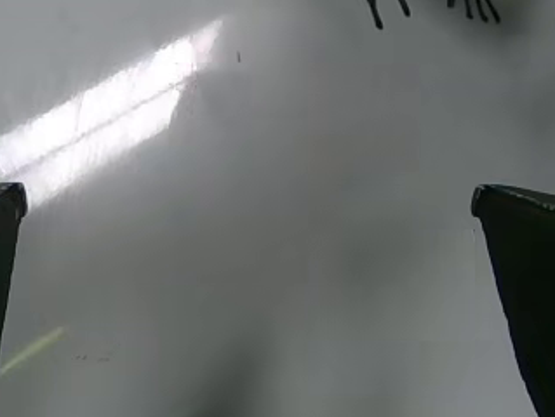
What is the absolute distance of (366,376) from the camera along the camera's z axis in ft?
0.52

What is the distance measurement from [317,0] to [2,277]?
0.12m

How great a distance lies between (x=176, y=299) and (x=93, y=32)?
6.2 cm

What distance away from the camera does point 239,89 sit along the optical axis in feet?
0.54

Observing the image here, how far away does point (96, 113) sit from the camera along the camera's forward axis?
0.472 ft

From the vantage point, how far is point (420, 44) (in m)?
0.20

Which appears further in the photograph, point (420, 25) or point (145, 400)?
point (420, 25)

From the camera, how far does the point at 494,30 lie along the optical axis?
0.724 feet

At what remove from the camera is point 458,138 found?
0.20 metres

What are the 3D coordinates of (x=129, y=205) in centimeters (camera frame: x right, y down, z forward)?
(-3.1, -0.1, 14.4)

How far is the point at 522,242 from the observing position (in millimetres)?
97

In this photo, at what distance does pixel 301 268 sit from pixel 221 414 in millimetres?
38

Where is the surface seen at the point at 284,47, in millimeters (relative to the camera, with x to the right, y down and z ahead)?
(2, -42, 176)

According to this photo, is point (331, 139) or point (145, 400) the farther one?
point (331, 139)

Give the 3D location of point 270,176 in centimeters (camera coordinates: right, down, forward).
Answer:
(-0.2, -0.8, 16.4)

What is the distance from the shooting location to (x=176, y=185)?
5.94 inches

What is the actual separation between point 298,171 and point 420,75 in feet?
0.18

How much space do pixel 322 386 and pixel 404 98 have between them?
8.4 cm

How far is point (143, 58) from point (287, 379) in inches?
3.08

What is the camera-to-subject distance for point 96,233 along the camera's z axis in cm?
13.8
